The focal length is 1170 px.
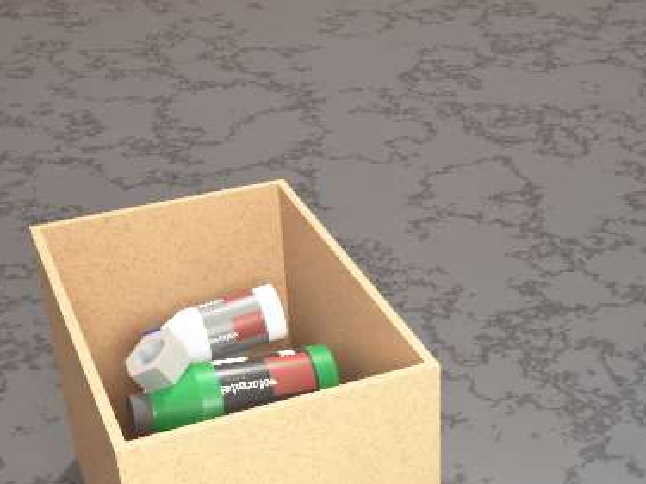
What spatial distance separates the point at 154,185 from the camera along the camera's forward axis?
1490mm

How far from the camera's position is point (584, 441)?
38.96 inches

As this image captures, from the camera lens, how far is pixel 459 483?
95.2cm

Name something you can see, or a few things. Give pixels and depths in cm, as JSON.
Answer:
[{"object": "nut", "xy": [159, 360], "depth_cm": 81.5}, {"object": "bottle", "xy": [231, 388], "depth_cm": 81.9}]

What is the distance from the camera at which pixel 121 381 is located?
0.991 m
